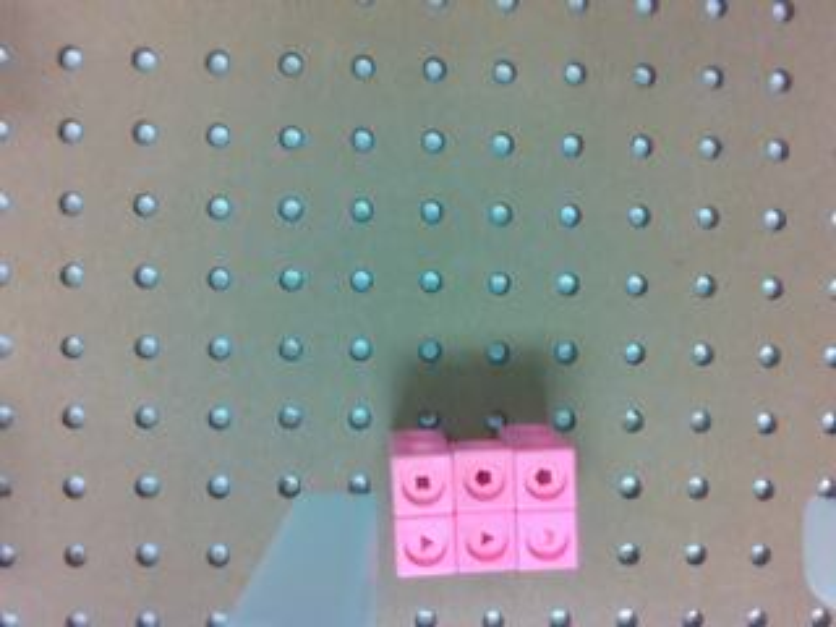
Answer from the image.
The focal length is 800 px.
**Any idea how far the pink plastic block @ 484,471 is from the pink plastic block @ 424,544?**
3.0 centimetres

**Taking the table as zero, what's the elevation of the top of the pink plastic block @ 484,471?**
4.3 centimetres

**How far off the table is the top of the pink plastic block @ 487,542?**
4.2 centimetres

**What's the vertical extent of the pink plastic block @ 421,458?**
4.3 centimetres

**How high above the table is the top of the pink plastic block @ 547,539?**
4.2 centimetres

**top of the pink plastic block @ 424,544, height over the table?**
4.2 centimetres

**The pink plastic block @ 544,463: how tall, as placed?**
4.3 centimetres

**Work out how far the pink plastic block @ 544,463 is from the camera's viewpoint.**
25.7 centimetres

